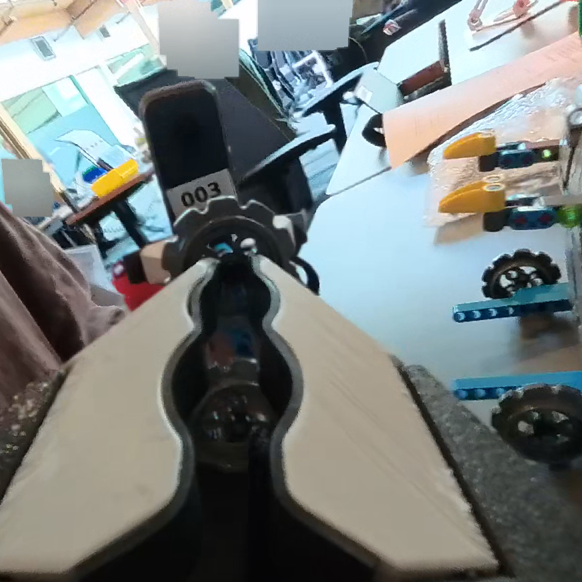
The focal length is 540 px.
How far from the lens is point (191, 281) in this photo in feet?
0.389

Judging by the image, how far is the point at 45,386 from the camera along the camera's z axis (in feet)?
0.282

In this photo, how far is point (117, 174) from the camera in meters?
3.473

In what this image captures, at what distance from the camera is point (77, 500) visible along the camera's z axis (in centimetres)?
6.7

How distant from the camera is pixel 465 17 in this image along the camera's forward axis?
1.380m

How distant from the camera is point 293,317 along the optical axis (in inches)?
4.24

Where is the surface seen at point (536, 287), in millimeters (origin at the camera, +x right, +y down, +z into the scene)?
(135, 0, 317)

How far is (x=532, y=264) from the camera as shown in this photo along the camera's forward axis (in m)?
0.309

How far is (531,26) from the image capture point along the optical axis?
3.027 ft

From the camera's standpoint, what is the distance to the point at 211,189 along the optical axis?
0.317m
